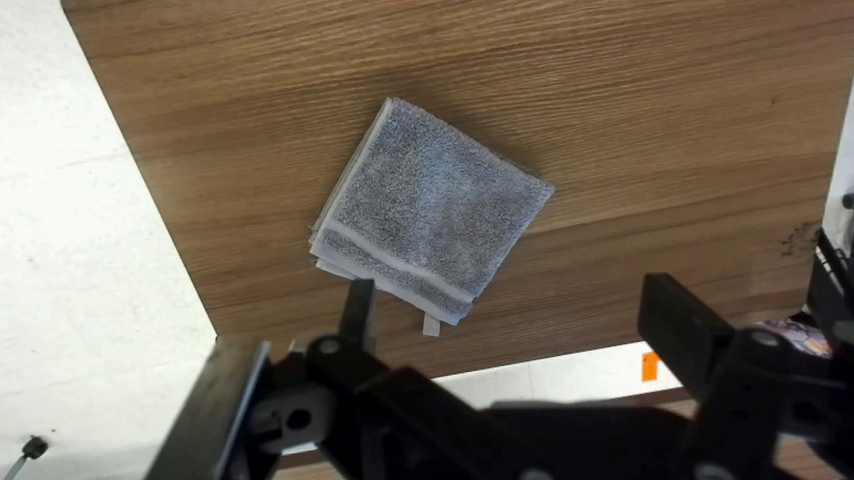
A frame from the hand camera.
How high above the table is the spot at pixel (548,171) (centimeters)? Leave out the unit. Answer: 0.0
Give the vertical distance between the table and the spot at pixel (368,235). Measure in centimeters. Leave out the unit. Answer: 3.5
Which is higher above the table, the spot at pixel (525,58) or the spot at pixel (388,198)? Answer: spot at pixel (388,198)
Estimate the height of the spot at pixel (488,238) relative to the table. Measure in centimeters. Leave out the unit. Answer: 3.3
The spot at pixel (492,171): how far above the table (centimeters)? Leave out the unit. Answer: 3.0
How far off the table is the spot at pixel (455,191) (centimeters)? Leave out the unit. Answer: 2.7
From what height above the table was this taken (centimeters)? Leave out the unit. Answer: 41.9
